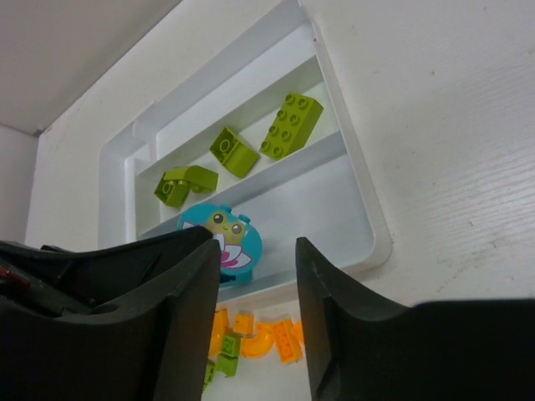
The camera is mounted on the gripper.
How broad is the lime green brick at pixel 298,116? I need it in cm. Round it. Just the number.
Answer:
4
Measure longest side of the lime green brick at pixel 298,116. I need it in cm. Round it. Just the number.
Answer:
6
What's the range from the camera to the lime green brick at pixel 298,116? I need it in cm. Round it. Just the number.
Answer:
29
